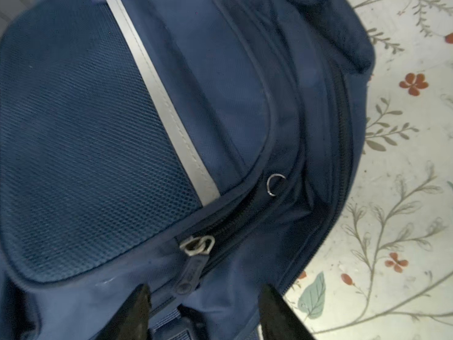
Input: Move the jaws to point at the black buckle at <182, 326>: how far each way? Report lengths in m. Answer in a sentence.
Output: Shift it 0.015 meters to the left and 0.061 meters down.
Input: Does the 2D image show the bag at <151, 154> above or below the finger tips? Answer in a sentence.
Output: The bag at <151, 154> appears above the finger tips in the 2D image.
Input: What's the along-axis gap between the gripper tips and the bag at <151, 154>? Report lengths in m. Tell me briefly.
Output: The bag: 0.040 meters.
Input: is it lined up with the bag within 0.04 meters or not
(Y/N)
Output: N
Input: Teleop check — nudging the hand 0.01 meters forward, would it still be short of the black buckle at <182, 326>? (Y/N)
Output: Y
